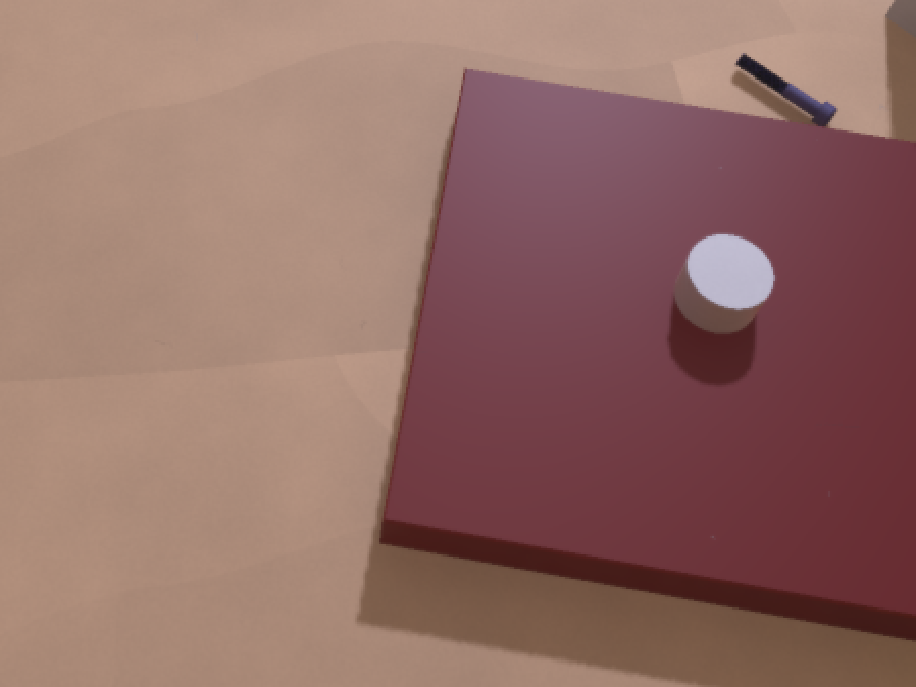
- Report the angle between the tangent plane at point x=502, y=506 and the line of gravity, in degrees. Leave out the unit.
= 90
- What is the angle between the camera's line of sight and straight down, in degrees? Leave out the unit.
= 28
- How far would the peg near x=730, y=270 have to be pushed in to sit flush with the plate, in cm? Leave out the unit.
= 1.1
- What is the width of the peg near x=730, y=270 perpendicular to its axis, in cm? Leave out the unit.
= 1.8
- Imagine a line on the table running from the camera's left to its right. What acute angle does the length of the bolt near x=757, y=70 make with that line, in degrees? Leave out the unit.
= 42
